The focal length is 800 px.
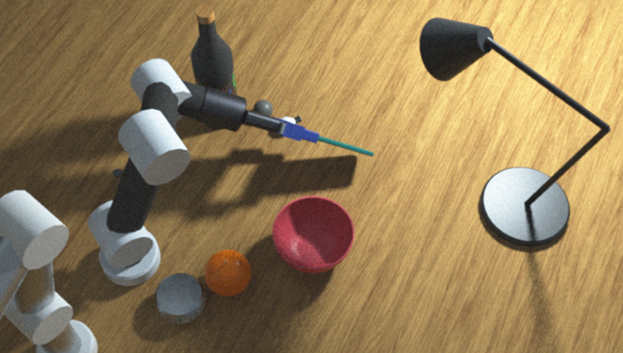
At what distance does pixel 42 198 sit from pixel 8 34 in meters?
0.429

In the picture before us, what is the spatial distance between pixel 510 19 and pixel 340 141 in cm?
50.0

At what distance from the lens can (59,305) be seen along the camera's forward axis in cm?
116.3

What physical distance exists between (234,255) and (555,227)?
1.943 ft

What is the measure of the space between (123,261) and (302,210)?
334mm

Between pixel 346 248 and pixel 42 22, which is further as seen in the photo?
pixel 42 22

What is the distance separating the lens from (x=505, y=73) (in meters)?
1.678

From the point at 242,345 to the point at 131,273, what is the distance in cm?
23.1

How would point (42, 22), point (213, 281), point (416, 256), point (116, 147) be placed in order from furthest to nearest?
point (42, 22)
point (116, 147)
point (416, 256)
point (213, 281)

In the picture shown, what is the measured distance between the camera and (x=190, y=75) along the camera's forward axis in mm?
1668

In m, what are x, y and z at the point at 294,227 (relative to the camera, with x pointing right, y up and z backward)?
(-0.031, -0.095, -1.469)

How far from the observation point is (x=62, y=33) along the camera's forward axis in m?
1.725

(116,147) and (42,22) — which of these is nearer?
(116,147)

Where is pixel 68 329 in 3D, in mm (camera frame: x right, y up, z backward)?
(-383, -240, -1255)

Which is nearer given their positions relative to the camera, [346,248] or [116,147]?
[346,248]

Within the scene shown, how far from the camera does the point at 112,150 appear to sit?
1.570 metres

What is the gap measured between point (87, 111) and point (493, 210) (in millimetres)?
828

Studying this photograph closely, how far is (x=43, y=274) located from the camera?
109.4 centimetres

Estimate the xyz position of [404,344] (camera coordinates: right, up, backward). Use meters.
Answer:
(0.160, -0.289, -1.370)

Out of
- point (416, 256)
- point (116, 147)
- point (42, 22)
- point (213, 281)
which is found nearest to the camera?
point (213, 281)

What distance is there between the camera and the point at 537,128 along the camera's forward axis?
1.606m

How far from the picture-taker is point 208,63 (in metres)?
1.430

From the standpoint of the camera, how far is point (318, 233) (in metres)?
1.475
